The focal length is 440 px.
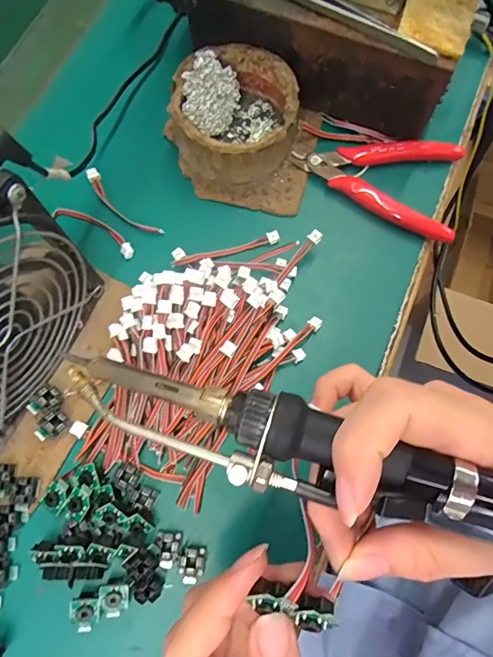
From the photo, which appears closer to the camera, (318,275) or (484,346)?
(318,275)

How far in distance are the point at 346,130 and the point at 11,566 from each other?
35.5 centimetres

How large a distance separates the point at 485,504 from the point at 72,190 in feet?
1.002

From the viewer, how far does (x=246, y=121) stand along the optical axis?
1.066ft

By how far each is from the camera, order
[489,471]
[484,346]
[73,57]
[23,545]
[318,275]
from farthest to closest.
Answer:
[484,346] > [73,57] > [318,275] > [23,545] > [489,471]

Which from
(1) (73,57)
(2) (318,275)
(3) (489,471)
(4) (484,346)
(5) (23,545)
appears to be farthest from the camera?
(4) (484,346)

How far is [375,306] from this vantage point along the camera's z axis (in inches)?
11.46

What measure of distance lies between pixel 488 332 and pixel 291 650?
85.9 cm

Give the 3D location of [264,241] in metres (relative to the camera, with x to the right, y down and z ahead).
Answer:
(0.013, -0.060, 0.301)

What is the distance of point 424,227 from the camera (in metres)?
0.297

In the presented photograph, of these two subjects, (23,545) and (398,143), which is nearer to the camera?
(23,545)

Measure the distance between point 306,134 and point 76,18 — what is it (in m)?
0.218

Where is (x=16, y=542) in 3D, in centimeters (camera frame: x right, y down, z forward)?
(-12.8, 12.0, 24.9)

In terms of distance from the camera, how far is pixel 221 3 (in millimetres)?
280

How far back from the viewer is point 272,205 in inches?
12.16

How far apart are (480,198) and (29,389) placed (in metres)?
1.097

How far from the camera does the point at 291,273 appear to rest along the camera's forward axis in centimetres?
29.0

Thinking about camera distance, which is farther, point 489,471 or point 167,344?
point 167,344

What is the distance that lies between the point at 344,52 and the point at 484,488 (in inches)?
10.49

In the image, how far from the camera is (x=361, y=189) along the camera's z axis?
30.6cm

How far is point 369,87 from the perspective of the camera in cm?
29.2

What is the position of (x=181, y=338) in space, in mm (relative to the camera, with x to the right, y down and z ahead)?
(-37, 6, 251)

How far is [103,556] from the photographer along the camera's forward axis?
239mm
